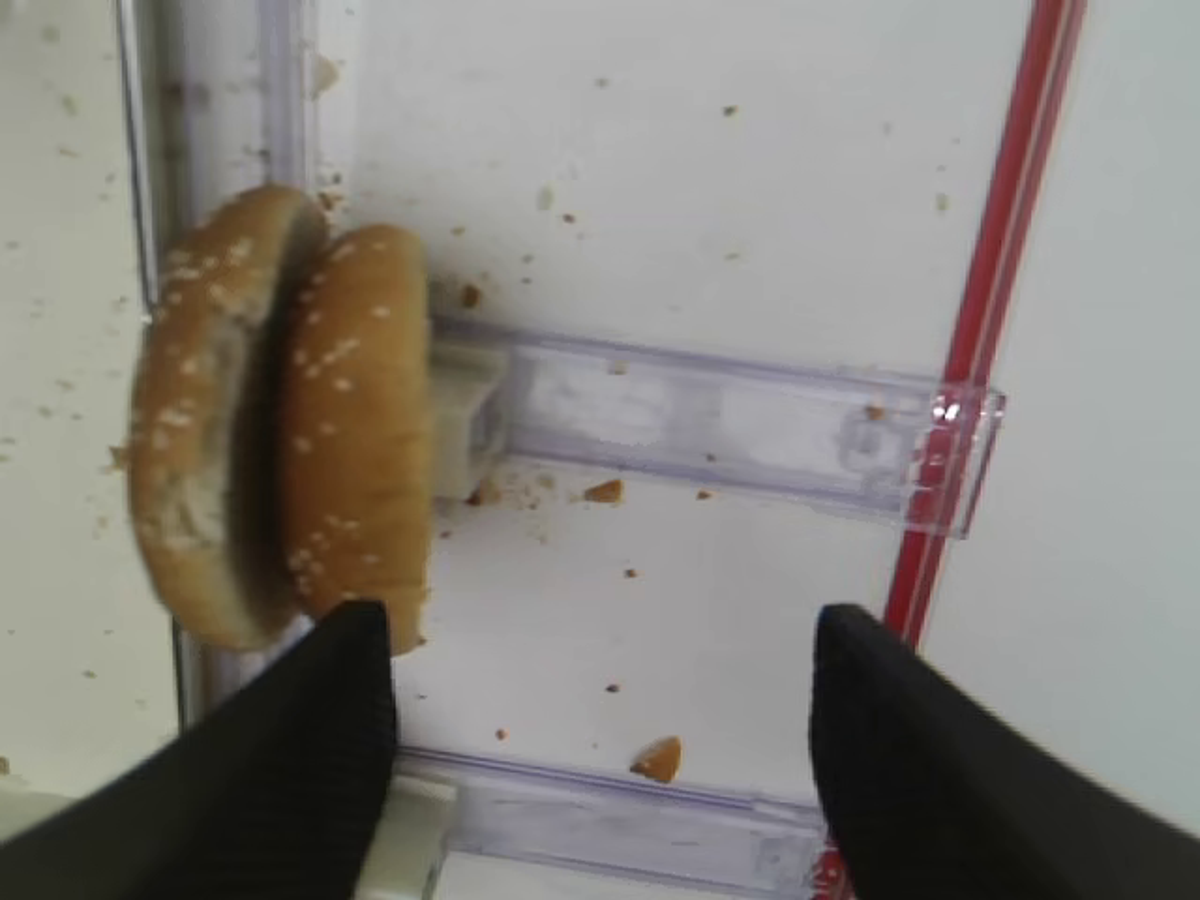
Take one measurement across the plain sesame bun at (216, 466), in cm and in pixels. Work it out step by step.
Physical size ≈ 7.6 cm
Edges: (202, 640), (238, 197)
Apparent size = √((238 - 202)² + (640 - 197)²) = 444 px
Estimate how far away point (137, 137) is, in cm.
21.2
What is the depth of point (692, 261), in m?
0.214
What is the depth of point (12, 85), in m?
0.210
